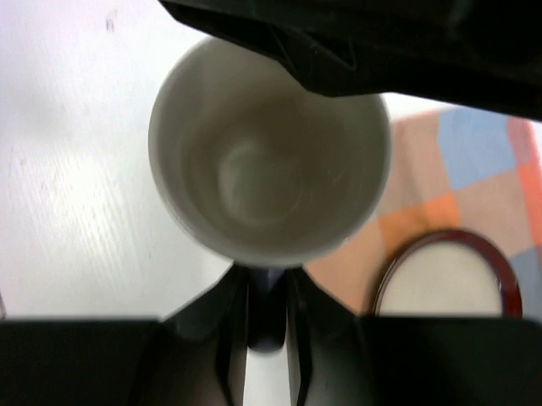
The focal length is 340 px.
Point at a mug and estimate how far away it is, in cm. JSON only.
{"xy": [269, 161], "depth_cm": 15.1}
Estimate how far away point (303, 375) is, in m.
0.06
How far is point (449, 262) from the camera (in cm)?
38.5
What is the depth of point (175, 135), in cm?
11.6
